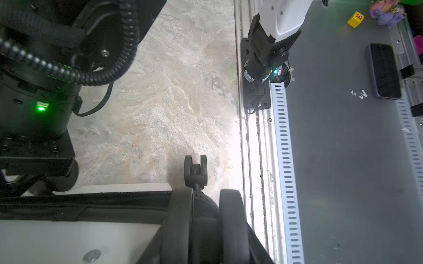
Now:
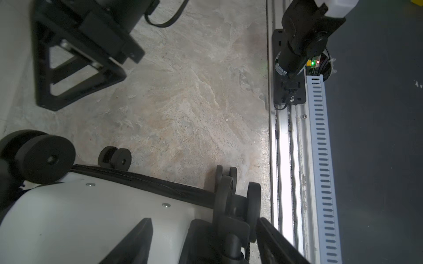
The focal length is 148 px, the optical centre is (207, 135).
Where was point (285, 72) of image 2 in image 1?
[253, 79]
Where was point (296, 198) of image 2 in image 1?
[265, 195]
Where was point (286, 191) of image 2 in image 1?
[256, 189]
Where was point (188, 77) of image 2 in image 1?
[160, 81]
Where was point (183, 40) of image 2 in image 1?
[154, 42]
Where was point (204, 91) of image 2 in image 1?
[177, 96]
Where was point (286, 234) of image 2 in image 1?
[257, 227]
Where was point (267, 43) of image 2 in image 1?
[237, 51]
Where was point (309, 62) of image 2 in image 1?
[273, 70]
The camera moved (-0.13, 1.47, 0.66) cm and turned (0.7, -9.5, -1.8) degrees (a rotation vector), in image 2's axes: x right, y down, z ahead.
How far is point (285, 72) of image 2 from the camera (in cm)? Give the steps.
In image 1: (253, 79)
Lens distortion: small
With the camera's turn undone = (253, 79) rotated by (-0.7, 9.5, 1.8) degrees = (283, 79)
Disparity in y = 79 - 72 = 7 px, too small to triangulate
Depth ≈ 33.4 cm
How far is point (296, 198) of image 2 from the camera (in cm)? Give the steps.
In image 1: (265, 195)
Lens distortion: small
With the camera's turn undone = (265, 195) rotated by (-0.7, 9.5, 1.8) degrees = (294, 205)
Disparity in y = 205 - 198 = 7 px, too small to triangulate
Depth ≈ 31.8 cm
